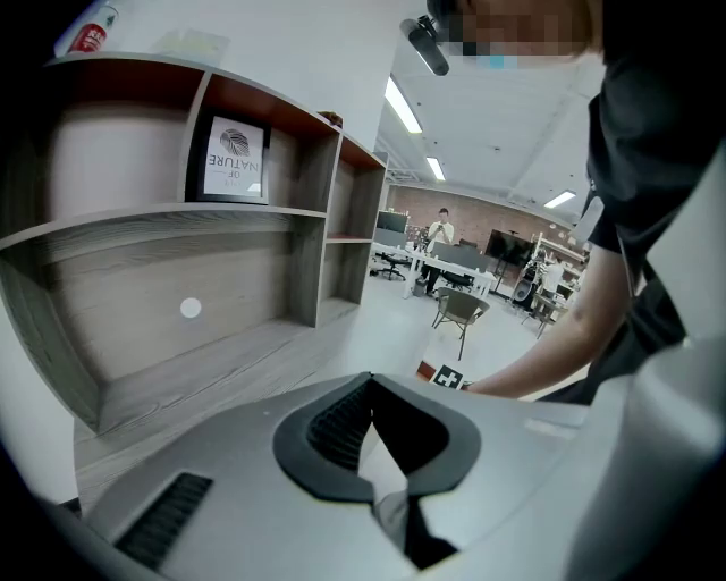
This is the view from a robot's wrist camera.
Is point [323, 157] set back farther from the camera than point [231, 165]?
Yes

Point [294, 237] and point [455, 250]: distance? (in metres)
2.386 m

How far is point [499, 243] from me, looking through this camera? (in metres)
3.665 m

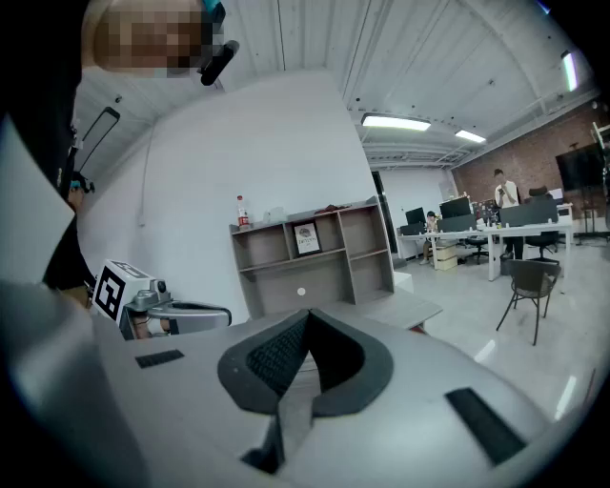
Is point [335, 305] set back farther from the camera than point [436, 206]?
No

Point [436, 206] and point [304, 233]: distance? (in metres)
5.037 m

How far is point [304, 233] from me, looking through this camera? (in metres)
0.898 m

